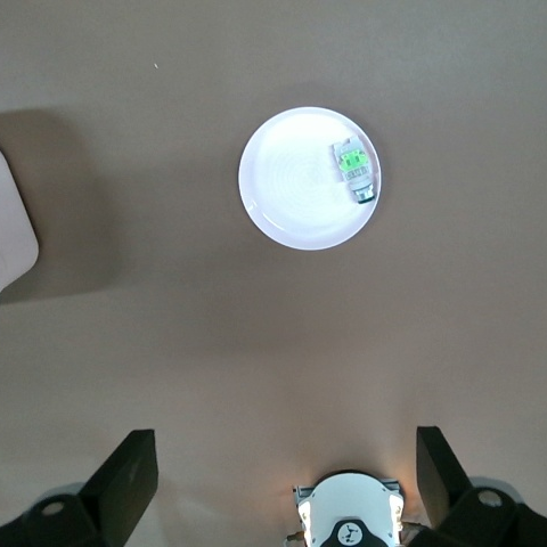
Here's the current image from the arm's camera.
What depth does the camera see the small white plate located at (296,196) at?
59.1 centimetres
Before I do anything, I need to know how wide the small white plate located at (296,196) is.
18.2 centimetres
